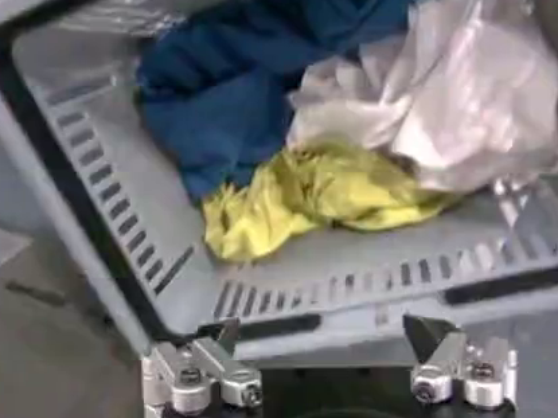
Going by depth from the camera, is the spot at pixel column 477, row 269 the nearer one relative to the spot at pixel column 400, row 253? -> Yes
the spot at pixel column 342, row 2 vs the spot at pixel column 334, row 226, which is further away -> The spot at pixel column 334, row 226
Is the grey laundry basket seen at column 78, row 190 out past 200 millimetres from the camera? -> Yes
